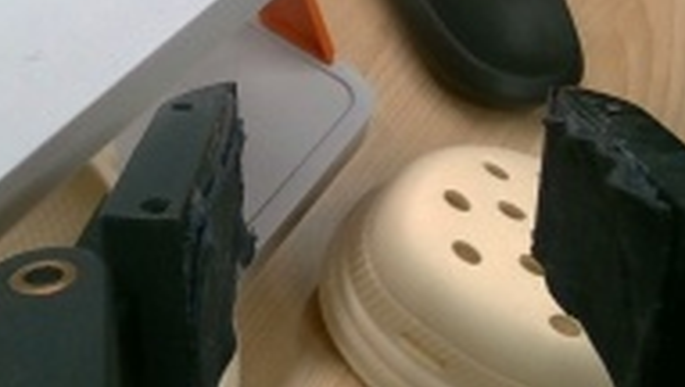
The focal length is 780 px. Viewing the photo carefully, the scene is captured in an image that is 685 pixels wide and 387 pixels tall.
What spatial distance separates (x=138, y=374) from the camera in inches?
3.15

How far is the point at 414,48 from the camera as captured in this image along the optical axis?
1.274 feet

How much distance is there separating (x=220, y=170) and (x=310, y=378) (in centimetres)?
19.8

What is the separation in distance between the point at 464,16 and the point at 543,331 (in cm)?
17.9

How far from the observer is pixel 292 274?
0.984 ft

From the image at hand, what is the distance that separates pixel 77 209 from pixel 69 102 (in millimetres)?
128

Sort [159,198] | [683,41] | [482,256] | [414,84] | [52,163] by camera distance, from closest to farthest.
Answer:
[159,198], [52,163], [482,256], [414,84], [683,41]

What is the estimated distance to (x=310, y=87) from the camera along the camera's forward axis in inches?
13.50

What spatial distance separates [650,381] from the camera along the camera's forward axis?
0.083 m

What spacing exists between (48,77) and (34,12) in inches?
0.69

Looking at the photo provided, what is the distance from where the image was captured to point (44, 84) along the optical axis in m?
0.112

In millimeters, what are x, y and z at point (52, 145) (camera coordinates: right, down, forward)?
(-41, -7, 109)

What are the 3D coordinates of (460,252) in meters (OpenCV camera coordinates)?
(0.039, 0.019, 0.262)

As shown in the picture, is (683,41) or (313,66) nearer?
(313,66)

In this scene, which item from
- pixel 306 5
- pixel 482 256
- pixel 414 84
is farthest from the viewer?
pixel 414 84

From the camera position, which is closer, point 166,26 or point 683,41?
point 166,26

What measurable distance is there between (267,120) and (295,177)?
0.031 meters

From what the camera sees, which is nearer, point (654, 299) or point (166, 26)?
point (654, 299)

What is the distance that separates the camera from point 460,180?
0.275m

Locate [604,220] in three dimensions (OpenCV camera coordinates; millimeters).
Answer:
(30, 3, 91)

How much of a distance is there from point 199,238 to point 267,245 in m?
0.218

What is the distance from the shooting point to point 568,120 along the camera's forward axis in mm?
101

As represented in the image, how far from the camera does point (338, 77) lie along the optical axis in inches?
13.77
